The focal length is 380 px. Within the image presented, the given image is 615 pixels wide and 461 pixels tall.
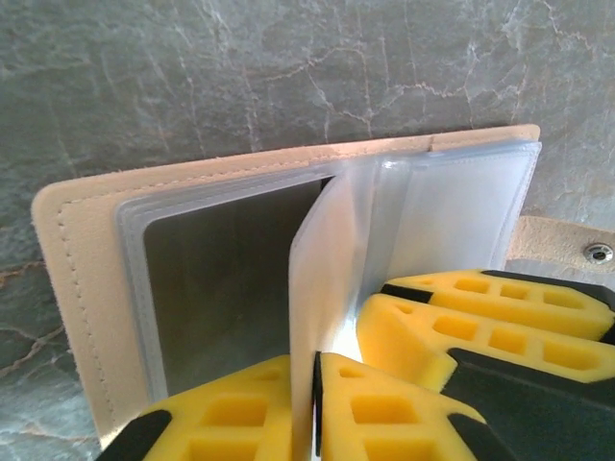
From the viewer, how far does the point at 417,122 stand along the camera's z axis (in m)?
0.114

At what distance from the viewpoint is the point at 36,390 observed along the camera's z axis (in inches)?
3.15

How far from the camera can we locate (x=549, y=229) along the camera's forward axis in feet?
0.549

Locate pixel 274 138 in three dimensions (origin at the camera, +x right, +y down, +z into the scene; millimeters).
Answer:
(-7, -22, 90)

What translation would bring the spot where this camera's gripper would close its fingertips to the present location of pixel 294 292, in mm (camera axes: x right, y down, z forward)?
(-3, -20, -2)

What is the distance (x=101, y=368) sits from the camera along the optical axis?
0.082 metres

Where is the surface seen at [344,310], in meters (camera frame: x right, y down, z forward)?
(0.013, 0.025, 0.117)

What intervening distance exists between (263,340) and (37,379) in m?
0.054

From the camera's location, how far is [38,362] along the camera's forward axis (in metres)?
0.078

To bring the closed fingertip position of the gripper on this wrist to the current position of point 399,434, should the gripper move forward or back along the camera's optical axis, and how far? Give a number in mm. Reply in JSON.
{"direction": "back", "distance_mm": 36}

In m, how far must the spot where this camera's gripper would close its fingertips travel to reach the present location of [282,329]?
0.021

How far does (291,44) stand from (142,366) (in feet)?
0.266

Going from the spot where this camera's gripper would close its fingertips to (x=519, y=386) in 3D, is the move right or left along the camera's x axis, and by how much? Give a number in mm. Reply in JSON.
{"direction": "right", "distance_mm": 42}

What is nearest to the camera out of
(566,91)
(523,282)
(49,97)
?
(49,97)

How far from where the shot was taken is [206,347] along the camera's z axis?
98mm

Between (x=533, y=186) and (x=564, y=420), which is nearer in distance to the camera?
(x=564, y=420)

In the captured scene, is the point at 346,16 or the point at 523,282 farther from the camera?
the point at 523,282

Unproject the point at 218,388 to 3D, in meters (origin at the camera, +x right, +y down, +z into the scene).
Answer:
(-0.016, 0.030, 0.072)

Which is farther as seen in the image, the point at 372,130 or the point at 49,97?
the point at 372,130

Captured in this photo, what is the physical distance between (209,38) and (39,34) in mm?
28

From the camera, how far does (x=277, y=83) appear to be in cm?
8.5

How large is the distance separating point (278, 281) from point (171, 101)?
0.054m

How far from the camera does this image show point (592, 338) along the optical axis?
0.318 feet

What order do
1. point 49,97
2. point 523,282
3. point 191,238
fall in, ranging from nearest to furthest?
point 49,97, point 191,238, point 523,282

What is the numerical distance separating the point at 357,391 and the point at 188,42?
7.4cm

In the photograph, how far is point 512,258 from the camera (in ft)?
0.583
